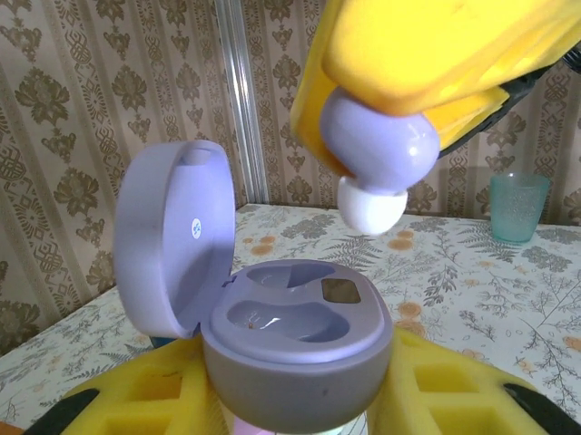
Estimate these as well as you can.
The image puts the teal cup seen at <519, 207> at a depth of 523 millimetres.
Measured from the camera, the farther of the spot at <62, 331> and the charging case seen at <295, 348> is the spot at <62, 331>.
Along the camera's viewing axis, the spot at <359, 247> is 598 millimetres out.
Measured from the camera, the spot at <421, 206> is 744 millimetres away.
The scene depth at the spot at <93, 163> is 540 millimetres.
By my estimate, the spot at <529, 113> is 599 millimetres from the camera.
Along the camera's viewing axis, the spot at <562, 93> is 570 millimetres out.
